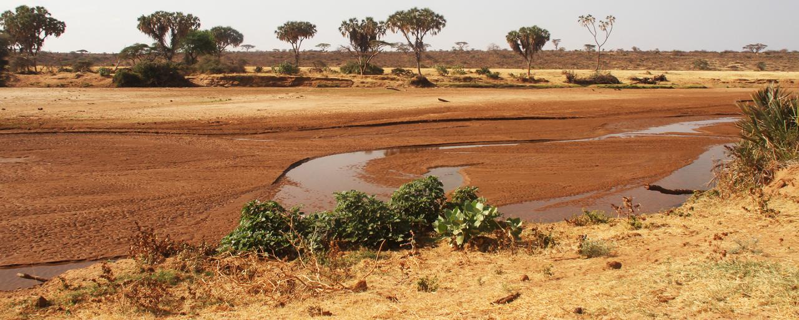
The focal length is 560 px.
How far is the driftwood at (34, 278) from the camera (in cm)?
650.4
